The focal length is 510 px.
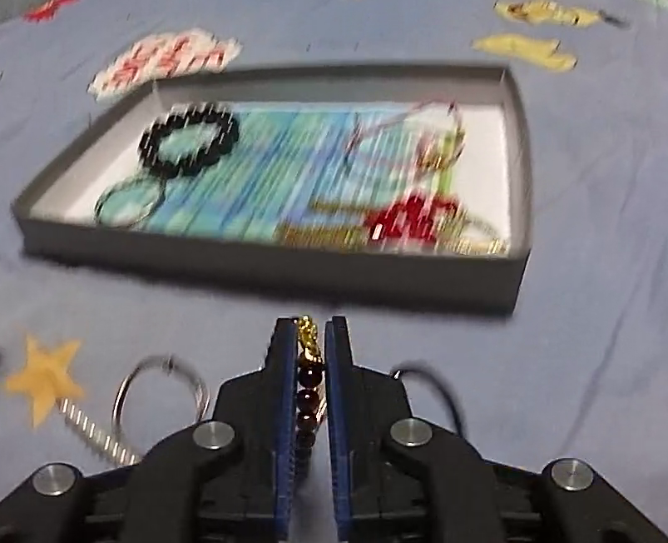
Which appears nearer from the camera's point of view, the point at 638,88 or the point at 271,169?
the point at 271,169

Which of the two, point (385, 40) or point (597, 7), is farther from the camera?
point (597, 7)

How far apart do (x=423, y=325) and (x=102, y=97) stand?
38.8 centimetres

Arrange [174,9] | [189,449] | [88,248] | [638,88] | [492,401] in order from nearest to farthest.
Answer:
[189,449] → [492,401] → [88,248] → [638,88] → [174,9]

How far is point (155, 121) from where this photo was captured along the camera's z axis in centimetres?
39.9

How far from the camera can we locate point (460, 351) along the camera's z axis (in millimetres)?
209

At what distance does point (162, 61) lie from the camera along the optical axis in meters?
0.476

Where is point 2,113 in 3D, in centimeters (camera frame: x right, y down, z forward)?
(-35.1, -15.8, 44.0)

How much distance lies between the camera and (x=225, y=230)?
0.285 metres

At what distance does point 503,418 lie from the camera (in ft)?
0.599

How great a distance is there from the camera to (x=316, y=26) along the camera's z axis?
0.507 m

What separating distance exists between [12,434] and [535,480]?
0.235 m

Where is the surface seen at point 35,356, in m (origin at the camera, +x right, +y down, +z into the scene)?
(-0.152, 0.048, 0.230)

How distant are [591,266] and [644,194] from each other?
0.256ft

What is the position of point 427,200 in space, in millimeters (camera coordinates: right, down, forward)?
(52, -39, 278)

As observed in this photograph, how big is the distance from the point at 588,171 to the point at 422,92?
0.434 ft

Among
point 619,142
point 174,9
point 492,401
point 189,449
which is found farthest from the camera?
point 174,9

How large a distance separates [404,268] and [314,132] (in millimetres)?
171

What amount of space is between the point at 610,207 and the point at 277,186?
19.9 centimetres

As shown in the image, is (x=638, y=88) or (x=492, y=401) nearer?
(x=492, y=401)

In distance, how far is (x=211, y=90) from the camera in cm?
38.9

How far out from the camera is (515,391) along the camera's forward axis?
0.191 meters

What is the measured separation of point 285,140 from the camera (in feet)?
1.142
